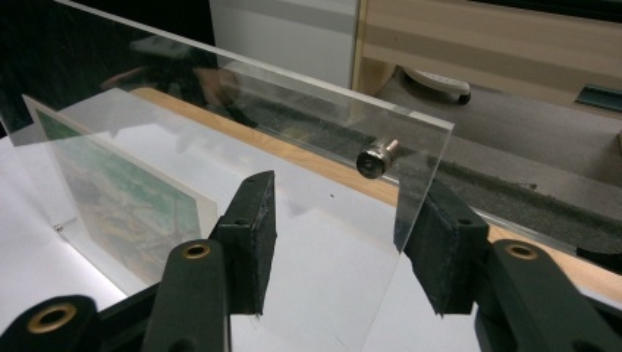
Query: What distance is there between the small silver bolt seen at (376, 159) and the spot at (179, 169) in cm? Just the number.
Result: 10
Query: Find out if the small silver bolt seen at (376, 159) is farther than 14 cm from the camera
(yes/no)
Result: No
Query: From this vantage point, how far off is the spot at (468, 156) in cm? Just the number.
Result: 136
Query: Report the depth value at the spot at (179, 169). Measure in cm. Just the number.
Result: 14
